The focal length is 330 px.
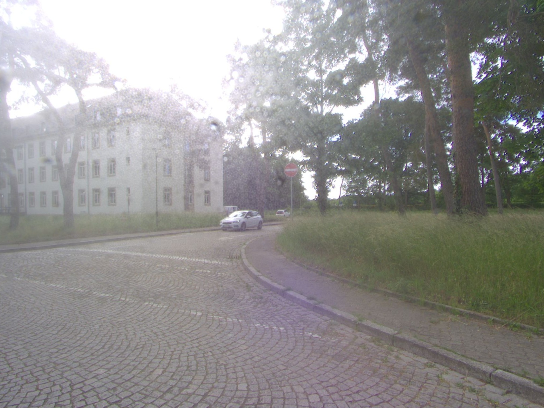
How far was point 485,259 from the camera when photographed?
5354mm

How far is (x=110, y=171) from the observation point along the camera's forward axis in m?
40.7

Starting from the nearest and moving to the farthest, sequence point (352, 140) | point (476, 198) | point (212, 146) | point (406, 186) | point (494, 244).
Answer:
1. point (494, 244)
2. point (476, 198)
3. point (352, 140)
4. point (406, 186)
5. point (212, 146)

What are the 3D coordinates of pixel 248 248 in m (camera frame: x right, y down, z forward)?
(-0.91, 1.66, 12.93)

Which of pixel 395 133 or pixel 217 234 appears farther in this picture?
pixel 217 234

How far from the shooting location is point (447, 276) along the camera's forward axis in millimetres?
5589

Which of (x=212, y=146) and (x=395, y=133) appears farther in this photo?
(x=212, y=146)

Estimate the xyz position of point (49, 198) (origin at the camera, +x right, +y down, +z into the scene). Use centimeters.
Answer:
(-3201, -75, 4617)

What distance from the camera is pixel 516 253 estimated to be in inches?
214

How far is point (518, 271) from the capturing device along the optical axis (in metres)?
5.05

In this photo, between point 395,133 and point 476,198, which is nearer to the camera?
point 476,198

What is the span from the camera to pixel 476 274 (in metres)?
5.38

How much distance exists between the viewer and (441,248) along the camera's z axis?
21.4 feet

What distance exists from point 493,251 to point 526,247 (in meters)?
0.61

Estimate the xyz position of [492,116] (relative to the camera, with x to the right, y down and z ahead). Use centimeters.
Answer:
(486, -186, 772)

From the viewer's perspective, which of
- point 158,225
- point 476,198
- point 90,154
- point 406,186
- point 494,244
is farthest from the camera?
point 406,186

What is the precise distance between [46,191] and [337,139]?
46.4 meters

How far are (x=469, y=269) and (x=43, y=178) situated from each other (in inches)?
2194

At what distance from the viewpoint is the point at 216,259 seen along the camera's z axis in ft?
35.0

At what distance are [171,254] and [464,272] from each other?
8893 mm

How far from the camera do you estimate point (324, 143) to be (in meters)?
18.7

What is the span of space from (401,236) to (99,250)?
10.6m

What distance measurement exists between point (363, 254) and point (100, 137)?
42465mm
